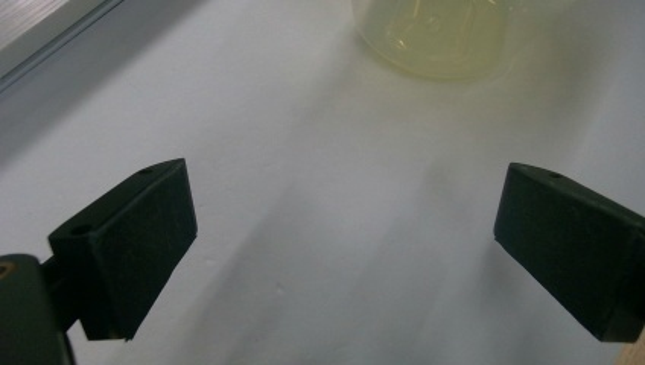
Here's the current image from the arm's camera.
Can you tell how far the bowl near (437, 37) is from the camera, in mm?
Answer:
158 mm
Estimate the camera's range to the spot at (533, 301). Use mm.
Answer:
108 mm
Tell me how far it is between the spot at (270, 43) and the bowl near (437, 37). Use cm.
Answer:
8.2 cm
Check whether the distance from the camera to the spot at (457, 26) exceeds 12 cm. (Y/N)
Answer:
Y
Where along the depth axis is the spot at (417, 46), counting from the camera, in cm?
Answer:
15.6 cm
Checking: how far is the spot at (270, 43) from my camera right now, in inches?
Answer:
6.5 in
